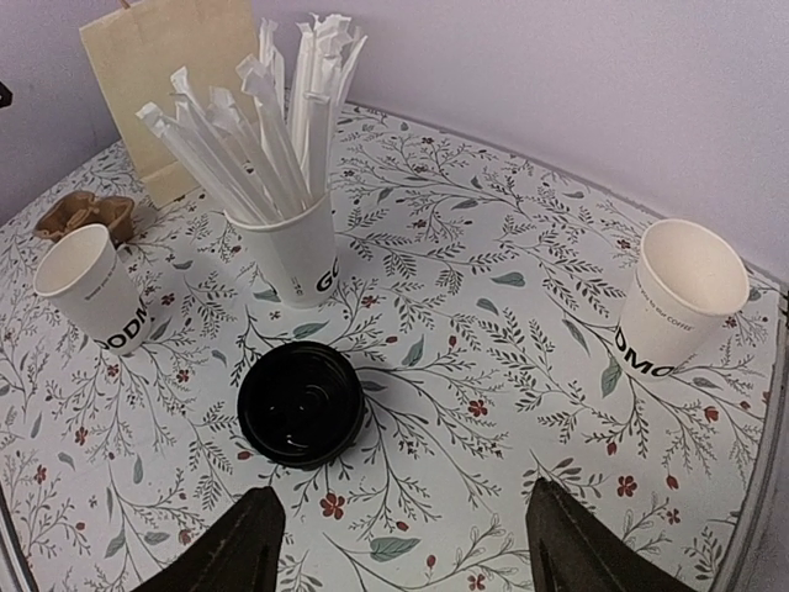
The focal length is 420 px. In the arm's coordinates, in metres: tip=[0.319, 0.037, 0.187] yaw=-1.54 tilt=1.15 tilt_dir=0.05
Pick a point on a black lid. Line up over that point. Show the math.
Black lid: at (300, 395)
Spot straight below the gripper: (420, 562)
Offset right in the image ≈ -0.081 m
Offset up in the image ≈ 0.117 m
Image right, in the arm's axes = (cos(yaw), sin(yaw)) = (cos(-1.54), sin(-1.54)) = (0.031, -1.000)
Image up, in the arm's axes = (-sin(yaw), cos(yaw)) = (1.000, 0.031)
Move = offset right × image right + offset up × image up = -0.081 × (0.031, -1.000) + 0.117 × (1.000, 0.031) = (0.114, 0.085) m
New position = tip + move = (0.319, 0.037) + (0.114, 0.085) = (0.433, 0.122) m
Length of the move = √(0.114² + 0.085²) = 0.142 m
Already lined up (within 0.02 m)? 0.142 ≥ 0.02, so no
